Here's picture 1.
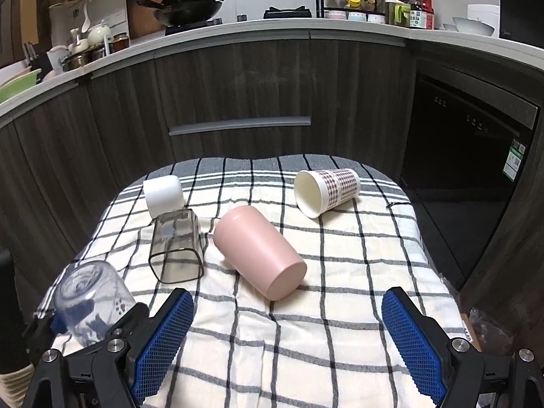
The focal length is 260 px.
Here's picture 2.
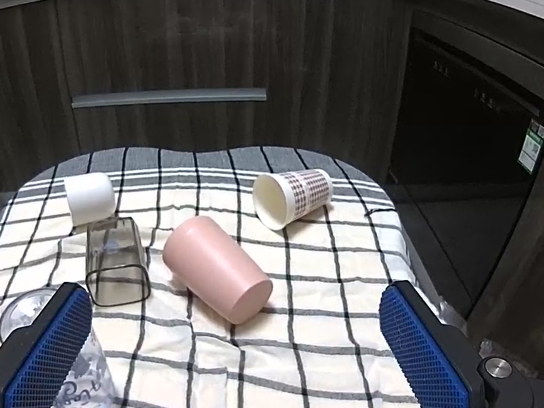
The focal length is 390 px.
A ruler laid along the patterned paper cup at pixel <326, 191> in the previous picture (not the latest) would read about 107 millimeters.
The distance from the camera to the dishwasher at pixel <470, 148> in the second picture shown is 724 millimeters.
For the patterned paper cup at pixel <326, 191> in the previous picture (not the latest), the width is 62 millimeters.
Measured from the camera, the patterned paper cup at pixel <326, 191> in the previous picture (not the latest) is 379 millimeters away.
